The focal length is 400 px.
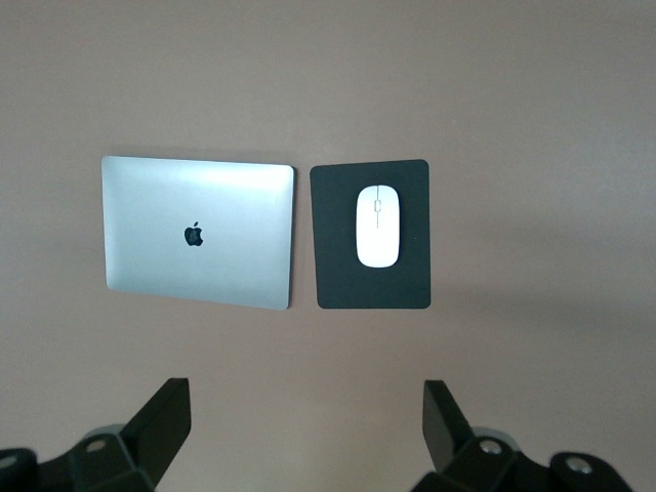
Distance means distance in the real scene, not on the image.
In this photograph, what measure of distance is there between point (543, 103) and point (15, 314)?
35.19 inches

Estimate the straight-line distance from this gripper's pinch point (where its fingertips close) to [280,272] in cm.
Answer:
42.7

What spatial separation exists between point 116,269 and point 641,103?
771 millimetres

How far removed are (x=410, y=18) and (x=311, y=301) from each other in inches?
16.07

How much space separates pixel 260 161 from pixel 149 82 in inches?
8.10

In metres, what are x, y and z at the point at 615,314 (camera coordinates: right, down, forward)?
(0.381, 0.085, 0.527)

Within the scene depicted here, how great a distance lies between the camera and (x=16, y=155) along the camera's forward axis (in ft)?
2.092

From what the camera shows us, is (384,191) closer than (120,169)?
Yes

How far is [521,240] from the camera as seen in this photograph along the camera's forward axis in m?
0.532

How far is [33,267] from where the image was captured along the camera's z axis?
667 millimetres

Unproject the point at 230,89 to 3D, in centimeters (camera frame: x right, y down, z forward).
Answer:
(-14.4, -22.9, 56.4)

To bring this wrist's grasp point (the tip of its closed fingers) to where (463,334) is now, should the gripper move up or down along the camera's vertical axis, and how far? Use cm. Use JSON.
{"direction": "down", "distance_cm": 5.8}

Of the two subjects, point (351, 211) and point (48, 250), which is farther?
point (48, 250)

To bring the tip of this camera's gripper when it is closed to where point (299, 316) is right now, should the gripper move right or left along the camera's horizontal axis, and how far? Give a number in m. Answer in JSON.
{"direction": "left", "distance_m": 0.037}

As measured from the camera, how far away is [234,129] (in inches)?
22.51

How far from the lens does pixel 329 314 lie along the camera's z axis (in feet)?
1.947

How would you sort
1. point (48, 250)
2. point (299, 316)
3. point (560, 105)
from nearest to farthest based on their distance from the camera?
point (560, 105), point (299, 316), point (48, 250)

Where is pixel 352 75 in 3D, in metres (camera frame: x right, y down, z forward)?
(0.028, -0.236, 0.534)

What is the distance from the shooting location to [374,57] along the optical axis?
525 millimetres

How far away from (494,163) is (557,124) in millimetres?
88

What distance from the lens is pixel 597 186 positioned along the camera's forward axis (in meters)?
0.506

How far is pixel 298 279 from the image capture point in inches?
23.33

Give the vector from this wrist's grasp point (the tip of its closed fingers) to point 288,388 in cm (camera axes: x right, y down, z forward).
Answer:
(-5.7, 15.6, 46.0)

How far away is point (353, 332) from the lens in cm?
59.2

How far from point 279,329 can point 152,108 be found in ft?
1.255

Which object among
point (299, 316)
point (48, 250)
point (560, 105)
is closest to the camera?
point (560, 105)
